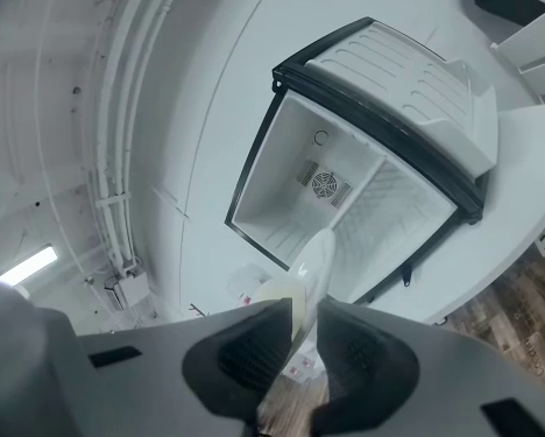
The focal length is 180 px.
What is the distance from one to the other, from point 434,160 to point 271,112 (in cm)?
32.3

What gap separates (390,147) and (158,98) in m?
2.115

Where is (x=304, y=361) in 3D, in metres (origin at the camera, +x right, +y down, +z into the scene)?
(0.263, 1.444, 1.479)

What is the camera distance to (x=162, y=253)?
246.9 centimetres

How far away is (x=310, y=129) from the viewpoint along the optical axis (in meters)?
0.485

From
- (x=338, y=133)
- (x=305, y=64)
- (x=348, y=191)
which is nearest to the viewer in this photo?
(x=305, y=64)

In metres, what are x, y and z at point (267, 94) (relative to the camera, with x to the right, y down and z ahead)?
(-0.056, -0.746, 0.944)

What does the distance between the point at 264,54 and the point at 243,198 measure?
1026 millimetres

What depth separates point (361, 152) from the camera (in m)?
0.450

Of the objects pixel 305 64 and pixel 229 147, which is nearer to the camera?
pixel 305 64

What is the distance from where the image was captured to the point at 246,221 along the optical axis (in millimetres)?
530

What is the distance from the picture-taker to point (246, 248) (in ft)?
4.908

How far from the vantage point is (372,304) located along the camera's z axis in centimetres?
40.2

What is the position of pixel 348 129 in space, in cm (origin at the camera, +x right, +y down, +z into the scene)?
(13.8, -16.8, 28.7)

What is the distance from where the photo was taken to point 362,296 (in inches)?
15.71

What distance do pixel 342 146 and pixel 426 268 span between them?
0.399 metres

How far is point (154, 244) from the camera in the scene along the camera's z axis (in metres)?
2.511

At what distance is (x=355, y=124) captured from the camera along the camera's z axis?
10.57 inches

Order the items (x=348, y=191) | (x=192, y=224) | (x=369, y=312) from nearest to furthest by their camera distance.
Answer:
(x=369, y=312) → (x=348, y=191) → (x=192, y=224)

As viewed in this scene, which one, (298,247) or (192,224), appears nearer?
(298,247)

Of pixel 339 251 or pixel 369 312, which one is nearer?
pixel 369 312

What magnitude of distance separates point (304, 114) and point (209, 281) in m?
2.104
